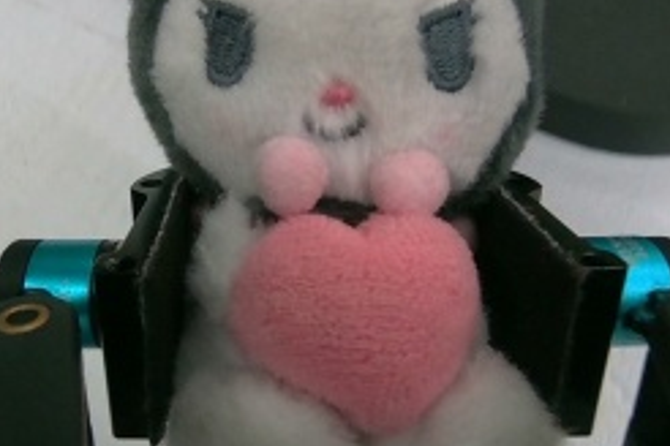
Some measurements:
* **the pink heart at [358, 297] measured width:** 1 in
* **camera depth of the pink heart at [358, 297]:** 3 in
